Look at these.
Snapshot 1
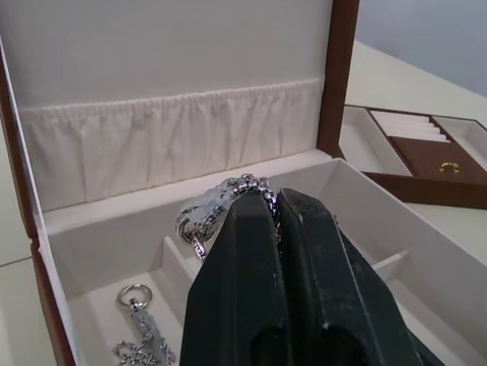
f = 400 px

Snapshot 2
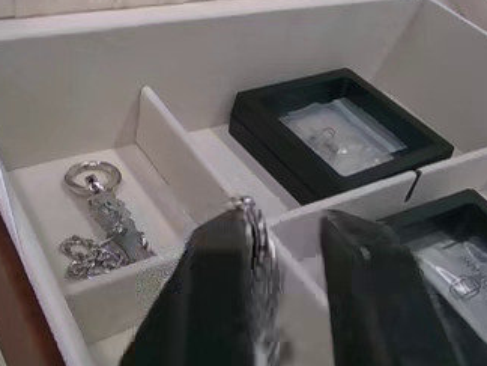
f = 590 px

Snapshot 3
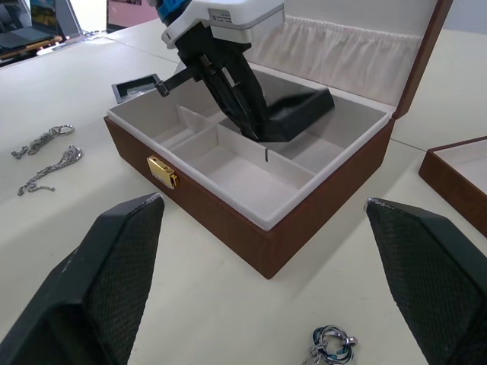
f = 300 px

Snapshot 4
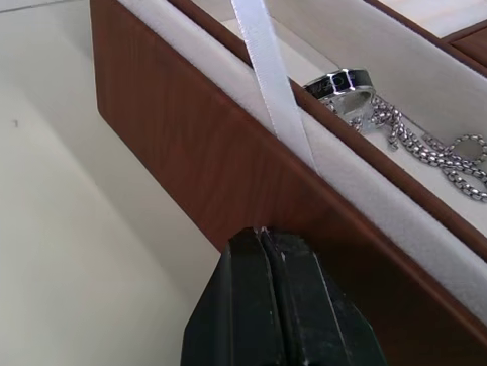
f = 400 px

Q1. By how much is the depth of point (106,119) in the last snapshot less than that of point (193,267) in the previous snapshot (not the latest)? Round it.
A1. 8 centimeters

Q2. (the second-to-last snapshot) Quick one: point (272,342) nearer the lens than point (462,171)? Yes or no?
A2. yes

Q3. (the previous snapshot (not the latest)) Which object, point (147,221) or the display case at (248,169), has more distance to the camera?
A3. the display case at (248,169)

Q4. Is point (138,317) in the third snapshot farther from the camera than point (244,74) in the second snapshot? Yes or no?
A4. no

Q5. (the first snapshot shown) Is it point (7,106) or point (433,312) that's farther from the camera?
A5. point (433,312)

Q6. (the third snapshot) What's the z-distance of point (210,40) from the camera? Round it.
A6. 23 centimeters

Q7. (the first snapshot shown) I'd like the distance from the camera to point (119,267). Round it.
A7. 24 centimeters

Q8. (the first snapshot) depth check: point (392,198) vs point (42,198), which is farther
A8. point (392,198)

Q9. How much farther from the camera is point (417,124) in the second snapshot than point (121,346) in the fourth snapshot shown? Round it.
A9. 16 centimeters

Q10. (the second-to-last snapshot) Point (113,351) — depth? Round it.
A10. 6 centimeters

